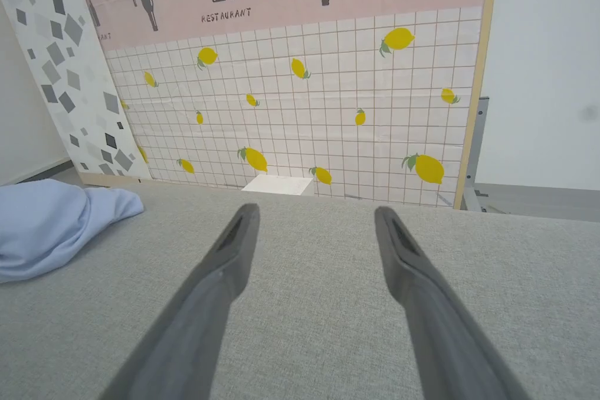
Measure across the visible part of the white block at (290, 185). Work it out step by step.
True size ≈ 23.5 cm
Edge pixels: (249, 182), (313, 187)
Apparent size = √((313 − 249)² + (187 − 182)²) = 64 px
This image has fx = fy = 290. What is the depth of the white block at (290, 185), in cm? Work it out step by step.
Depth = focal length × true size ÷ apparent size = 290 × 23.5 ÷ 64 = 106.5 cm
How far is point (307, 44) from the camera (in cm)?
82.1
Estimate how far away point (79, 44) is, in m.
1.10
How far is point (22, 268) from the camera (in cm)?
32.8
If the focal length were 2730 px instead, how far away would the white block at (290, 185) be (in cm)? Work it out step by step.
Depth = focal length × true size ÷ apparent size = 2730 × 23.5 ÷ 64 = 1002.4 cm
